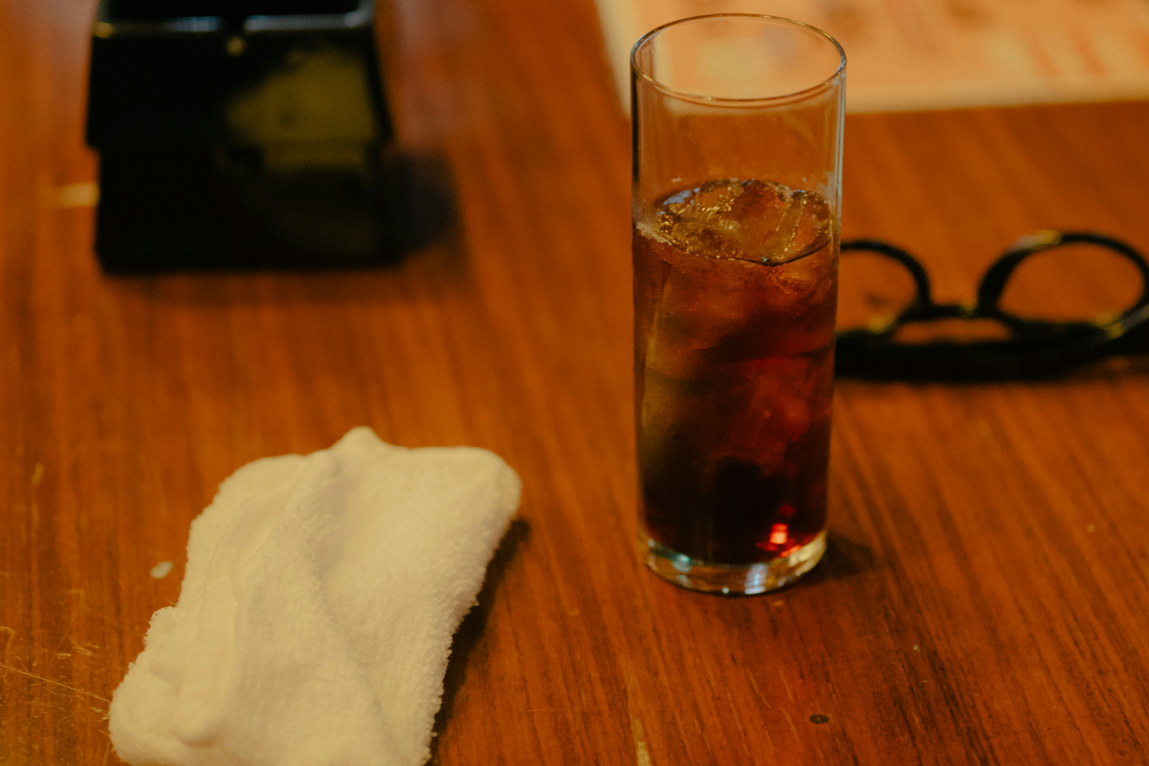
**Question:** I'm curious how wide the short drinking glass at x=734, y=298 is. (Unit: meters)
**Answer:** 0.048 meters

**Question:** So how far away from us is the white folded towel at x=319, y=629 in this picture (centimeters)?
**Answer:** 63.9 centimeters

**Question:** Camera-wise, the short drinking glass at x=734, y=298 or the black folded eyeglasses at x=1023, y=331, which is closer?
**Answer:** the short drinking glass

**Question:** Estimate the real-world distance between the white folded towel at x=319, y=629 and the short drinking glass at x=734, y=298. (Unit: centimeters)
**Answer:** 12.6 centimeters

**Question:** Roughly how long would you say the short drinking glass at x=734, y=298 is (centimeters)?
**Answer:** 14.0 centimeters

